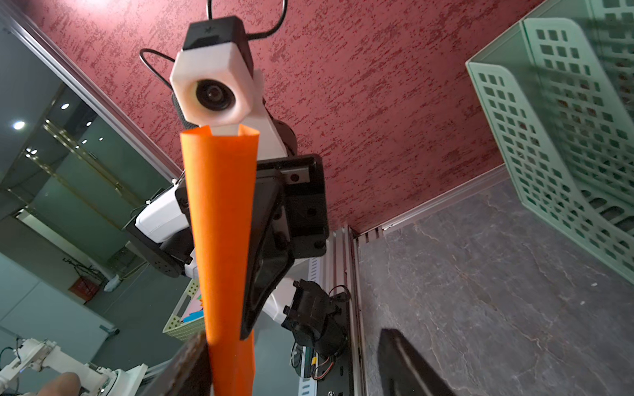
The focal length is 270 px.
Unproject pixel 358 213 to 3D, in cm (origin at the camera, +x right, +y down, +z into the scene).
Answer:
(11.3, 3.9, 78.2)

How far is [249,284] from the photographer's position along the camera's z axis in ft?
0.437

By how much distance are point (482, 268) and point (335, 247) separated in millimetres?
357

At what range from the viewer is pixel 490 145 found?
0.656 meters

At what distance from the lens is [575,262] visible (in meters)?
0.423

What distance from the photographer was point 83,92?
1.942ft

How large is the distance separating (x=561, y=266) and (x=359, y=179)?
0.402 metres

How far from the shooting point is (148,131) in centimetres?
66.8

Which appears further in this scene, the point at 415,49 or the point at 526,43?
the point at 415,49

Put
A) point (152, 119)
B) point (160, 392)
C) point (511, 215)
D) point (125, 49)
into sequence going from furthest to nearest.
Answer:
1. point (152, 119)
2. point (125, 49)
3. point (511, 215)
4. point (160, 392)

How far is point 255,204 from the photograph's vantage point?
0.159 m

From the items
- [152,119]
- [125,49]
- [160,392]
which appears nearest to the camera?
[160,392]

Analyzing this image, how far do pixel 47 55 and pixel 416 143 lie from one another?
2.825 ft

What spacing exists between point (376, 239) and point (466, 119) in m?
0.321

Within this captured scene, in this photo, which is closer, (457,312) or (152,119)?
(457,312)

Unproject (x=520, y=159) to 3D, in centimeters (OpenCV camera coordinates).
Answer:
(30.4, -5.5, 44.3)

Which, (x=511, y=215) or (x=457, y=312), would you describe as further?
(x=511, y=215)

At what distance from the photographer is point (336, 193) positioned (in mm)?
748

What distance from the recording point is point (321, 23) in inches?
20.95

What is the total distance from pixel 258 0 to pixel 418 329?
63.2cm

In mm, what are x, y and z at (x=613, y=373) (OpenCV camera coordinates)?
(321, 178, 335)

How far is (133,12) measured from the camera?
524 mm

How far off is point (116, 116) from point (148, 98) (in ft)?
0.315
